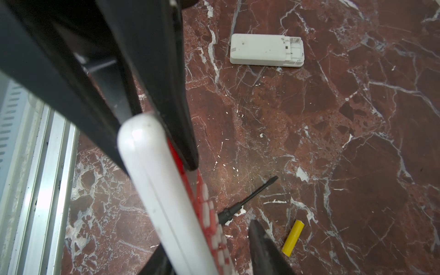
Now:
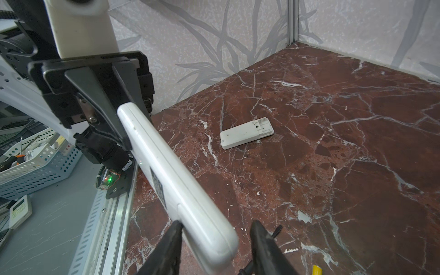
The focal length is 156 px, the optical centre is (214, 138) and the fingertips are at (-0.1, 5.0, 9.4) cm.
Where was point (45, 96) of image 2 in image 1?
out of view
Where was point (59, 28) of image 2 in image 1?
out of view
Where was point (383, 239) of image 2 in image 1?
[363, 212]
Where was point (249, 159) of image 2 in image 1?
[261, 90]
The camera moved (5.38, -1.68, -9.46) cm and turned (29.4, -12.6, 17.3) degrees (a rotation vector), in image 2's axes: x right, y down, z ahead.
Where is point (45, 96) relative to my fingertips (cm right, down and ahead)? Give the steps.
In image 1: out of view, so can't triangulate
Depth ~ 14.3 cm
Right of the camera ~ -15.5 cm
Down from the camera ~ -3.7 cm
From the fingertips = (right, down, depth) - fingertips = (-15.5, -3.7, 14.3) - (-0.1, 5.0, 9.4) = (-15.4, -8.7, 4.9) cm
Would the fingertips close on that exact spot? no
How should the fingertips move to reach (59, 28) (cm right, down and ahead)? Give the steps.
In image 1: out of view, so can't triangulate
Depth ~ 12.9 cm
Right of the camera ~ -12.9 cm
Down from the camera ~ -8.6 cm
From the fingertips = (right, down, depth) - fingertips = (-12.9, -8.6, 12.9) - (-0.1, 5.0, 9.4) = (-12.8, -13.6, 3.5) cm
Would the fingertips close on that exact spot? no
